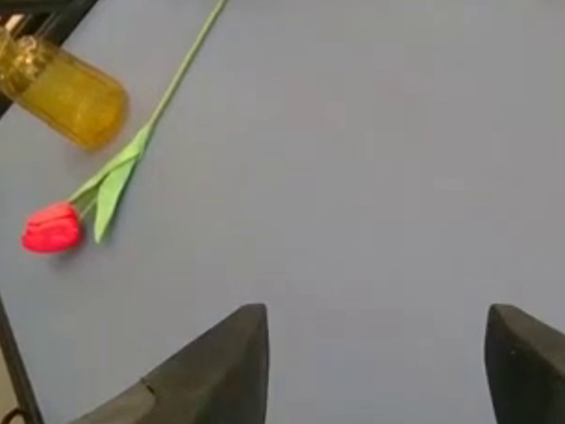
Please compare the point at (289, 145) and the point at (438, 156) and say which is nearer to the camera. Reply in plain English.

The point at (438, 156) is the nearer one.

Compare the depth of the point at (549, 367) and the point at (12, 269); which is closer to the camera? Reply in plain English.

Closer: the point at (549, 367)

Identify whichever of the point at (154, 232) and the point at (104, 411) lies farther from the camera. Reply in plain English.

The farther one is the point at (154, 232).

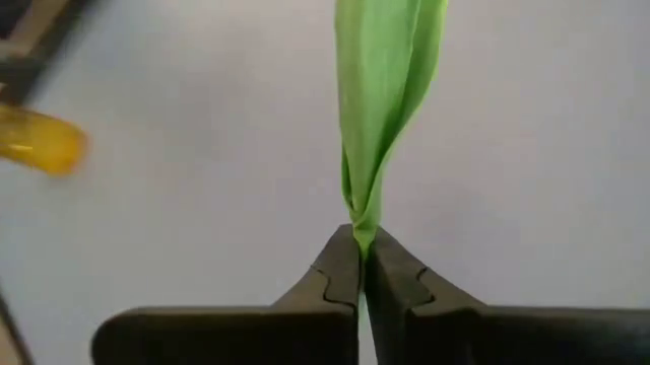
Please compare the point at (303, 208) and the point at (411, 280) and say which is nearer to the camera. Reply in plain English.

The point at (411, 280) is the nearer one.

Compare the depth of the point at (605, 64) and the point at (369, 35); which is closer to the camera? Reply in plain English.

Closer: the point at (369, 35)

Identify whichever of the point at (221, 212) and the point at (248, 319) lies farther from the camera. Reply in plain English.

The farther one is the point at (221, 212).

